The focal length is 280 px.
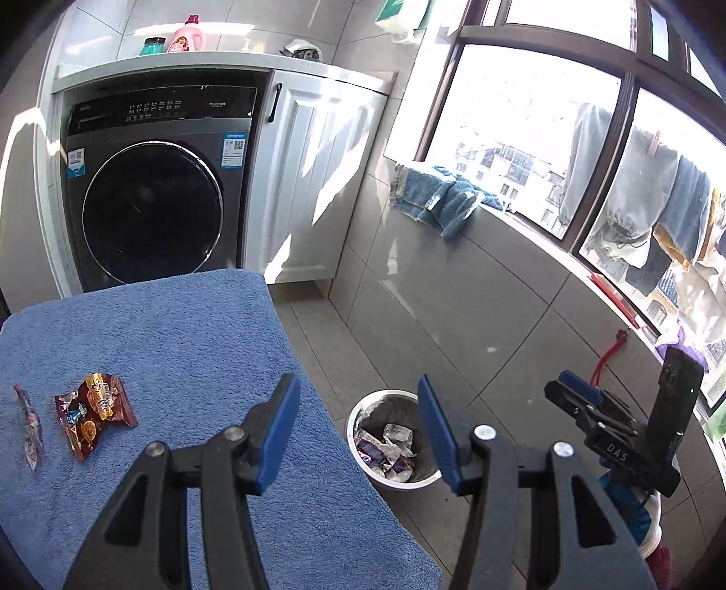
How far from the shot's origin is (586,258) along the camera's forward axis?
20.21 inches

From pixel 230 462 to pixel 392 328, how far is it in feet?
2.893

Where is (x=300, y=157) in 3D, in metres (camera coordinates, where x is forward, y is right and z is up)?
(0.812, -0.201, 0.445)

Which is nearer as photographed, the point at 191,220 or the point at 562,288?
the point at 562,288

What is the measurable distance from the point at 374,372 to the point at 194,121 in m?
1.027

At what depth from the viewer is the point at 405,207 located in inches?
31.39

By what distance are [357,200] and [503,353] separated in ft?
2.446

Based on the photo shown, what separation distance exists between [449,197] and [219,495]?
722 millimetres

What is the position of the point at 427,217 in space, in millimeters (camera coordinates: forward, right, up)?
(696, 168, 202)

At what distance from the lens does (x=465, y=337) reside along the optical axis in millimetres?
672

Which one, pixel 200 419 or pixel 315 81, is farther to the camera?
pixel 315 81

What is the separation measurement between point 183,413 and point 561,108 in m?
0.995

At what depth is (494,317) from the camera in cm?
59.8

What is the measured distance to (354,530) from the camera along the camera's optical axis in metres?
0.213

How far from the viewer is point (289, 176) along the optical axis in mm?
836

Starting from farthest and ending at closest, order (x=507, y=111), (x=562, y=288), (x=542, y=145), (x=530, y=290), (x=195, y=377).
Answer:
(x=507, y=111), (x=542, y=145), (x=530, y=290), (x=562, y=288), (x=195, y=377)

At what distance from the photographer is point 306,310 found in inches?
46.95

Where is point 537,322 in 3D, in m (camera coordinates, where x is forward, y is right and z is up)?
(0.503, 0.365, -0.053)

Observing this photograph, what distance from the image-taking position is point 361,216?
1.017 metres

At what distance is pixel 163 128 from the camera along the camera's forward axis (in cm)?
49.8

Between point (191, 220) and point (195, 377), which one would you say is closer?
point (195, 377)

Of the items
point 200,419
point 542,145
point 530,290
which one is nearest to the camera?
point 200,419

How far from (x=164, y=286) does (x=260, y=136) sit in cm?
54.5
